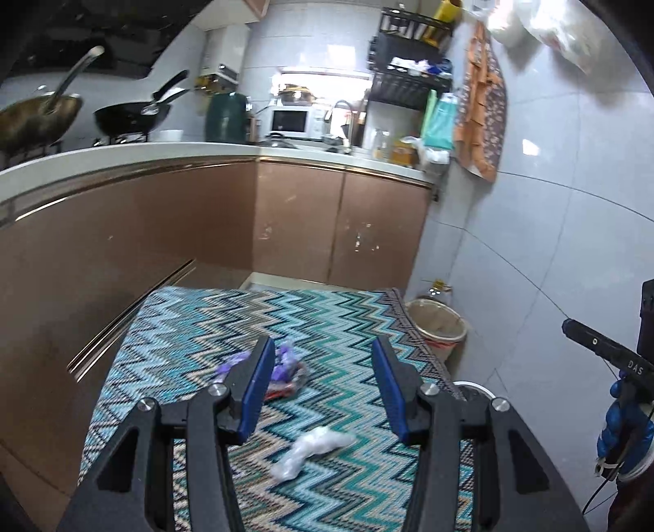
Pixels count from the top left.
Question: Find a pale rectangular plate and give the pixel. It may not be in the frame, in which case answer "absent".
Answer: absent

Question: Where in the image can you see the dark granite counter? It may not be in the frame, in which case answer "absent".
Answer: absent

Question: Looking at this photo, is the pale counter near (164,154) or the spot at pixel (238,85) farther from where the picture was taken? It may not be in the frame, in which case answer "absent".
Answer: The spot at pixel (238,85).

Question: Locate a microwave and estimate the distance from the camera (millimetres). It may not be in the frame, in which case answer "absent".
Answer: (288,121), 1522 millimetres

